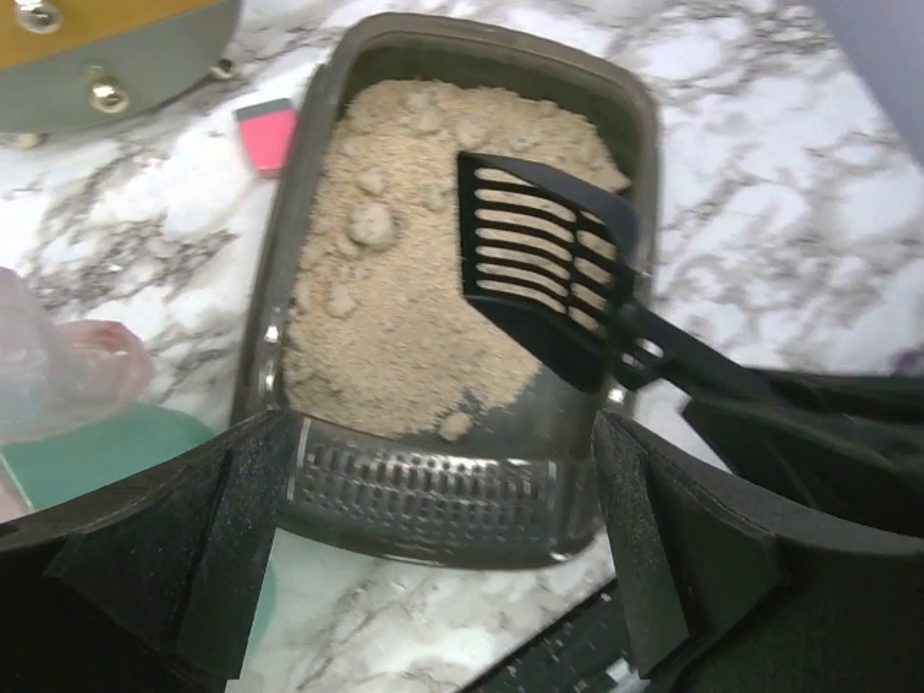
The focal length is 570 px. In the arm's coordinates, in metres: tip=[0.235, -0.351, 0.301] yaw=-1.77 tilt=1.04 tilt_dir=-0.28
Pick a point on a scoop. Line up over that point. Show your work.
Scoop: pixel (542, 269)
Where the gripper would land: (407, 438)
Error right in the picture ≈ 0.064 m
Error up in the picture ≈ 0.084 m
Picture right, in the arm's axes = (cos(yaw), sin(yaw)) = (cos(-1.77), sin(-1.77)) = (-0.198, -0.980)
Picture up, in the arm's axes = (-sin(yaw), cos(yaw)) = (0.980, -0.198)
Move = error right * picture right + error up * picture up = 0.064 * (-0.198, -0.980) + 0.084 * (0.980, -0.198) = (0.070, -0.079) m
New position = tip + move = (0.235, -0.351) + (0.070, -0.079) = (0.305, -0.430) m
Distance to move = sqrt(0.070^2 + (-0.079)^2) = 0.106 m
Lined up already (within 0.02 m)? 0.106 >= 0.02, so no
